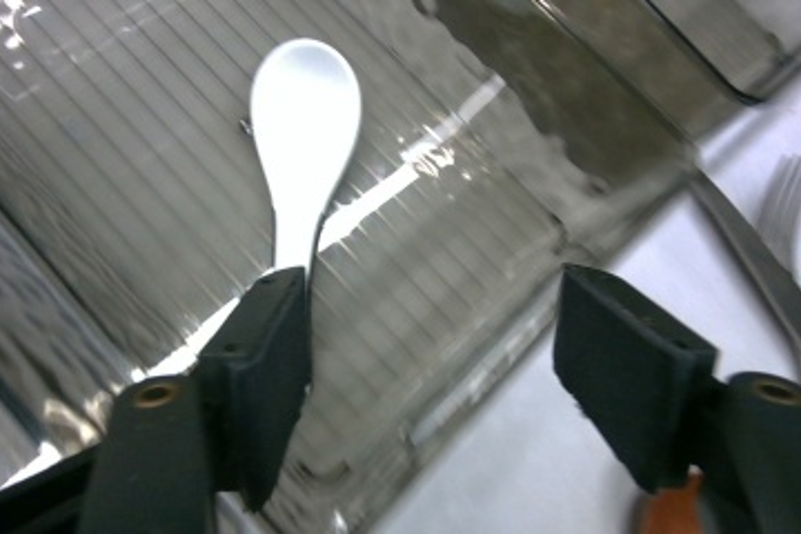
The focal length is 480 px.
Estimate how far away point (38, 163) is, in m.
0.19
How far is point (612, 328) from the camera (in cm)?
8.2
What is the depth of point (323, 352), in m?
0.19
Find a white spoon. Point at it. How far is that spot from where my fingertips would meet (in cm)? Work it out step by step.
Where the fingertips would meet: pixel (436, 299), depth ≈ 11.4 cm
White spoon: pixel (305, 90), depth ≈ 18.8 cm
Forward = object depth - fingertip depth = 18.8 - 11.4 = 7.4 cm
Right of the fingertips ≈ -4.5 cm
Down from the fingertips ≈ -7.7 cm
Distance = sqrt(forward^2 + right^2 + down^2) = sqrt(7.4^2 + (-4.5)^2 + (-7.7)^2) = 11.6 cm
